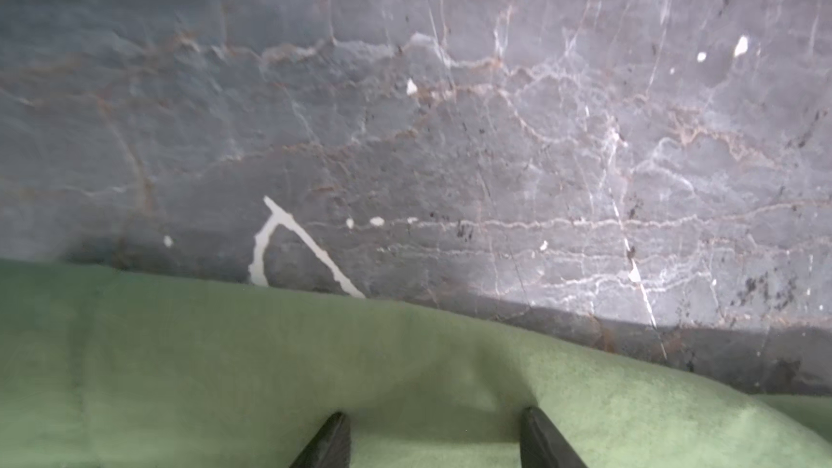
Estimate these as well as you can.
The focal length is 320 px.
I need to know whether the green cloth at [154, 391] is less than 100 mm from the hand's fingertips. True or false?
true
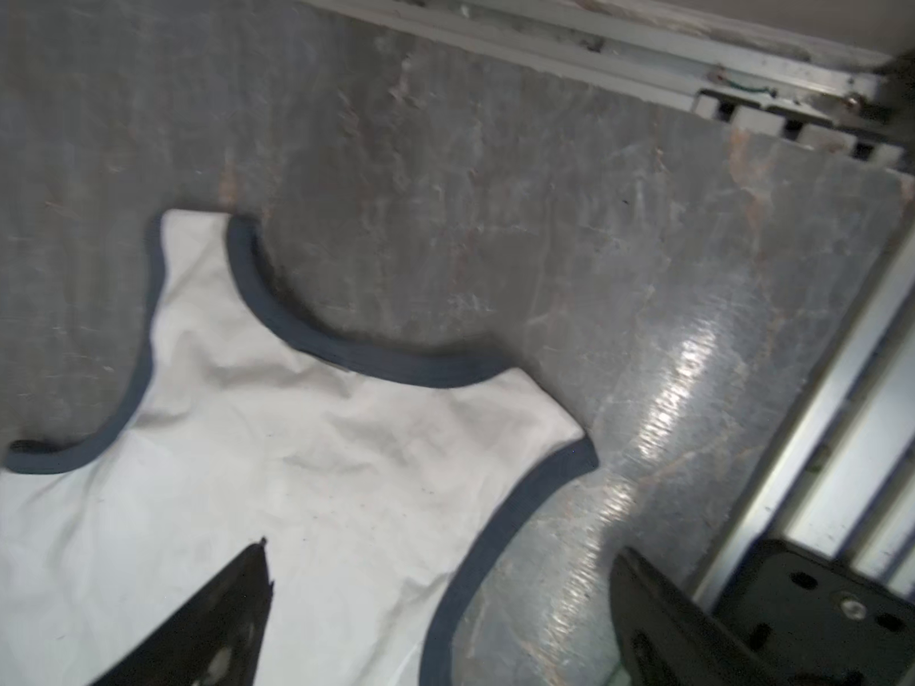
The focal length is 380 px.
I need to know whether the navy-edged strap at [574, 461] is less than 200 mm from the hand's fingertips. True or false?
true
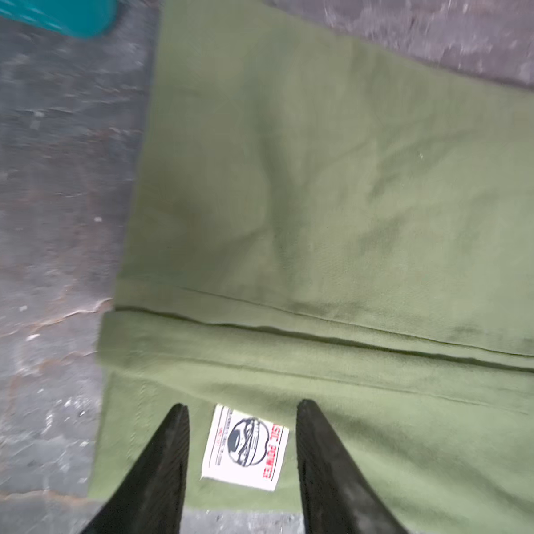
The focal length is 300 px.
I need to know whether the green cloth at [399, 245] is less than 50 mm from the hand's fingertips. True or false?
false
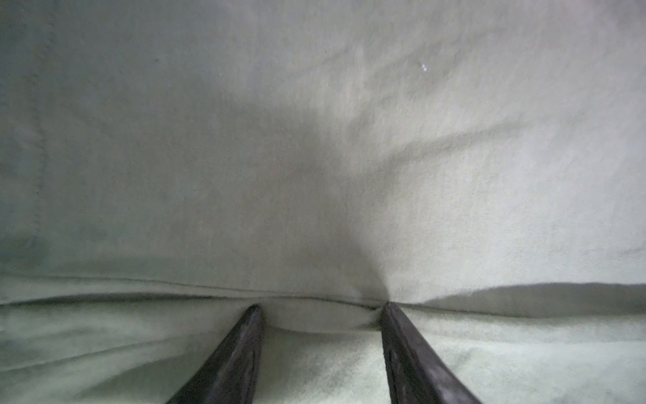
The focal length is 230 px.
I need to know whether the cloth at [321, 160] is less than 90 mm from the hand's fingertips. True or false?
true
